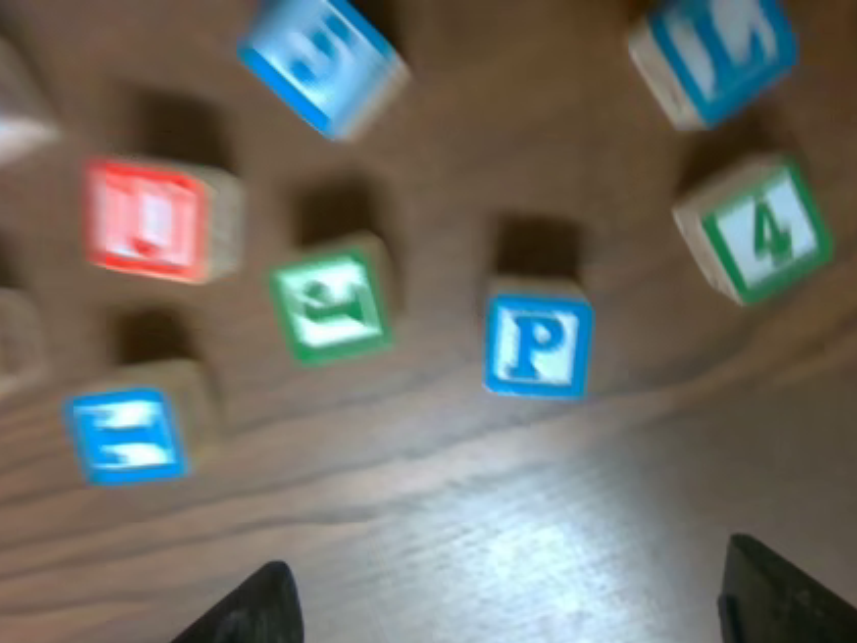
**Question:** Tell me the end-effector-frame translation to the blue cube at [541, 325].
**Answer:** right: 0.014 m, up: 0.001 m, forward: 0.110 m

